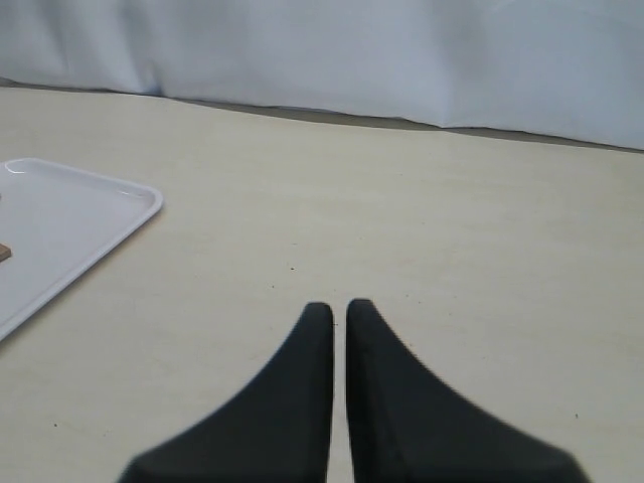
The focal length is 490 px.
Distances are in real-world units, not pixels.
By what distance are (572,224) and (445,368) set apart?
0.25 m

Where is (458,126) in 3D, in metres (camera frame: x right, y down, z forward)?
(0.189, -0.131, 0.683)

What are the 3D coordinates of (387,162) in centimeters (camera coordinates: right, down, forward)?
(8.0, -7.0, 59.3)

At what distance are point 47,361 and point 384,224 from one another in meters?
0.30

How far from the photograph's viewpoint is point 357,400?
3.58 inches

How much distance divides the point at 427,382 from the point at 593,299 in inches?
15.54

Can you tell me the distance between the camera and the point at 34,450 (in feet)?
0.92

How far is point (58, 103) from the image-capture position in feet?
2.24

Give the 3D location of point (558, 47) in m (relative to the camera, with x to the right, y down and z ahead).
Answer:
(0.288, -0.210, 0.607)

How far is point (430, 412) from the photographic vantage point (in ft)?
0.23

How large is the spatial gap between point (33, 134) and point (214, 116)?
0.713 feet

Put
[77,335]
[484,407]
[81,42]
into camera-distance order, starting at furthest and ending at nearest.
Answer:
[81,42] → [77,335] → [484,407]

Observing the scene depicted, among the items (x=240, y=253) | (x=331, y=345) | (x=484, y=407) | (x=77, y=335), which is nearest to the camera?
(x=331, y=345)

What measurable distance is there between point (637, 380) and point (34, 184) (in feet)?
1.80

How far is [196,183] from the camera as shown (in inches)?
20.77

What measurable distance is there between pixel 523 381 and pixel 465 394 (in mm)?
45

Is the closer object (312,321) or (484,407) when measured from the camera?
(312,321)

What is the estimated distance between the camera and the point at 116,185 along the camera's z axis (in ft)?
1.64

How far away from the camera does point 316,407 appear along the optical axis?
0.234 feet

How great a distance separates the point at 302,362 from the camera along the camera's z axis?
85 mm

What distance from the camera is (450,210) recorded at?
0.51 meters

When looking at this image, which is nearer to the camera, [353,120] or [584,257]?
[584,257]

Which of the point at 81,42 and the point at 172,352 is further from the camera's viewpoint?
the point at 81,42
